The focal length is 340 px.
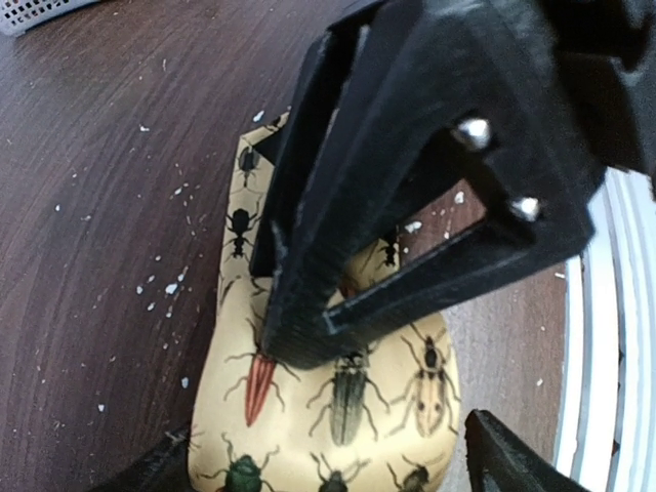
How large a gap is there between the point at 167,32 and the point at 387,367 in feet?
0.93

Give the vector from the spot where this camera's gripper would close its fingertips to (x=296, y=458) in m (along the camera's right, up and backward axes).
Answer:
(-0.010, 0.006, 0.025)

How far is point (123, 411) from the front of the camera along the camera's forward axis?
0.11 meters

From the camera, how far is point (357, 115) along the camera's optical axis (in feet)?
0.16

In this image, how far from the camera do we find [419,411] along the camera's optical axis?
0.08m

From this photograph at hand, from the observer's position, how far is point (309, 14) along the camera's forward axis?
9.01 inches

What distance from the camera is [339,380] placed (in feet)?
0.26

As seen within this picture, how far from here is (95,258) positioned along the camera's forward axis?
0.447 feet

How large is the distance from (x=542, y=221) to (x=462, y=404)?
0.10 m

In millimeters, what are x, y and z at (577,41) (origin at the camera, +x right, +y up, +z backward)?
(38, 34, -39)

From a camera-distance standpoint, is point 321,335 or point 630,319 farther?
point 630,319

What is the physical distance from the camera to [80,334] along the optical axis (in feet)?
0.40

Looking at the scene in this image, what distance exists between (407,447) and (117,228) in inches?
6.07

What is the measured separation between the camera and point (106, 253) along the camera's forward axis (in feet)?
0.45

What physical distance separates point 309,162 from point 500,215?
54mm

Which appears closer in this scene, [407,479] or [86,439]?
[407,479]

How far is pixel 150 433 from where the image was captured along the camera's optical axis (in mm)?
111

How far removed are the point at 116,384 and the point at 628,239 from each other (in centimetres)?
29.7

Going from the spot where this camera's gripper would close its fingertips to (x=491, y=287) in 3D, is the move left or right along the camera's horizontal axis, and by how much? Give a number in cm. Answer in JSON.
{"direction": "right", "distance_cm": 3.4}

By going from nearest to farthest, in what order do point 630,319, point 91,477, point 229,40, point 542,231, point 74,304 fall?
1. point 542,231
2. point 91,477
3. point 74,304
4. point 630,319
5. point 229,40

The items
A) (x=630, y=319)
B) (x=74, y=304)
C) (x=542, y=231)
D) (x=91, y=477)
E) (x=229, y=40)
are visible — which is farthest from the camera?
(x=229, y=40)

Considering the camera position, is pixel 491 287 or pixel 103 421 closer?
pixel 491 287

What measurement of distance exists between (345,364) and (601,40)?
0.09m

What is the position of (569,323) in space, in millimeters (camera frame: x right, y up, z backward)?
(118, -34, -146)

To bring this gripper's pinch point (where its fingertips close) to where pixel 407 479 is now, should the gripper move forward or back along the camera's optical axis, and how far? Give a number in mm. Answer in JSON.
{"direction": "back", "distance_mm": 23}

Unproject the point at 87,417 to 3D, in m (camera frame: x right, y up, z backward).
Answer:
(-0.106, -0.068, -0.108)

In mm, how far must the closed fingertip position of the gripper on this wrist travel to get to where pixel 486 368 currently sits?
76
